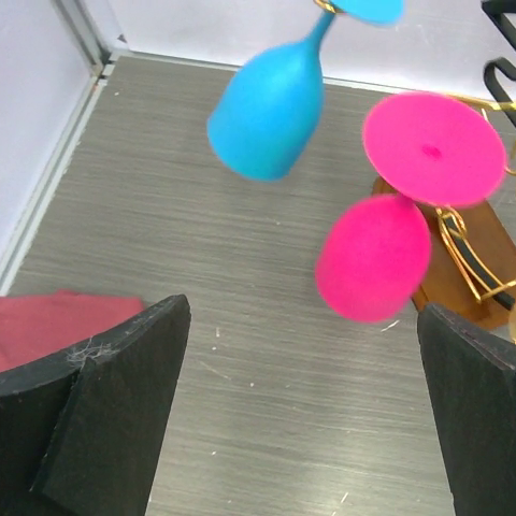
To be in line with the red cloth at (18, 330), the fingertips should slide 29.5 centimetres to the left.
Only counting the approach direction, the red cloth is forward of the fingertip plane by 13.2 centimetres.
